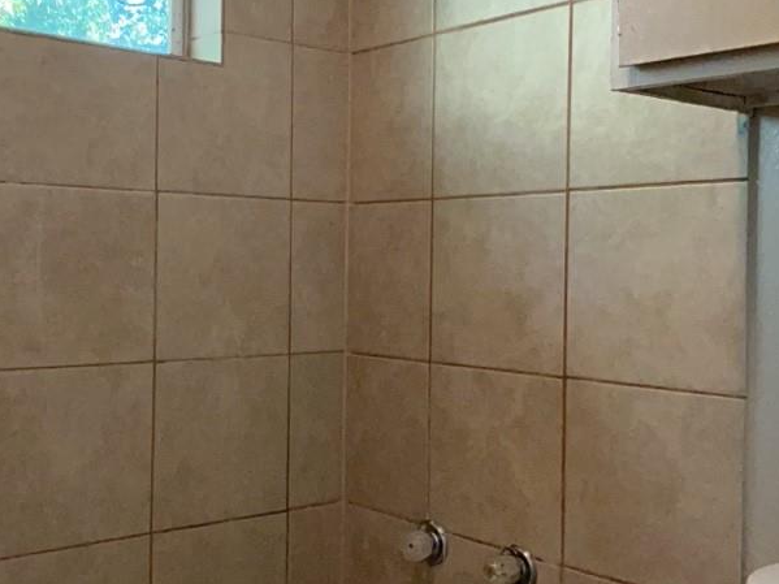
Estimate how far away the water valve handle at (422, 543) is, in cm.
192.5
